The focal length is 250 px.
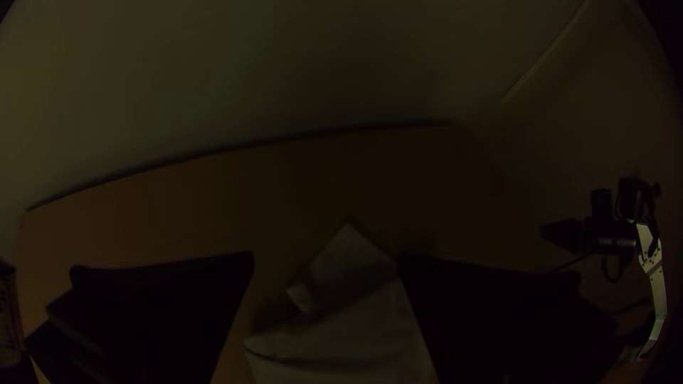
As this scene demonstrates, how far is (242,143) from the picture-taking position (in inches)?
17.00

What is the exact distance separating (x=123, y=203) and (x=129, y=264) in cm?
10.3

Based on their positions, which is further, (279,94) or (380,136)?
(380,136)

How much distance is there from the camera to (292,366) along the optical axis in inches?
9.57

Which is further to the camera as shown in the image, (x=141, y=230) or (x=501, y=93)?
(x=501, y=93)

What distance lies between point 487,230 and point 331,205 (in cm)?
40.5

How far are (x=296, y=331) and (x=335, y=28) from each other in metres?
0.412

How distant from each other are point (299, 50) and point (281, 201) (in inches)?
9.23

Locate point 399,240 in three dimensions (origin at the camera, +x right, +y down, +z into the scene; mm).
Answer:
(129, 79, 415)

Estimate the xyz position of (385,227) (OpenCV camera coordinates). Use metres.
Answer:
(0.104, 0.058, 0.419)

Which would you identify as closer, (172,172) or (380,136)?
(172,172)

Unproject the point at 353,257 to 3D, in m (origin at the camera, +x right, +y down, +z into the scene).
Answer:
(0.042, 0.097, 0.371)

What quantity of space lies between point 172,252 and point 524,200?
1037mm

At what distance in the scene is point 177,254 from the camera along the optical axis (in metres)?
0.293

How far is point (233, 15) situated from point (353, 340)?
0.434 m

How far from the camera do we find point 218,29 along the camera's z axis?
22.4 cm

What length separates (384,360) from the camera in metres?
0.280

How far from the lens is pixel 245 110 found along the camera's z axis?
0.369m

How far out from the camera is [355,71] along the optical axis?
0.391 meters

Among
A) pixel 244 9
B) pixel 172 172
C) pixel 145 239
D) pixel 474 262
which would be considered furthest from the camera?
pixel 474 262

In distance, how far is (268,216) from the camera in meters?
0.367

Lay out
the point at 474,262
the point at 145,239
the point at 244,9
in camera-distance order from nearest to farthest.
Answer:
the point at 244,9
the point at 145,239
the point at 474,262

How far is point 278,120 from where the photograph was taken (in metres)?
0.425
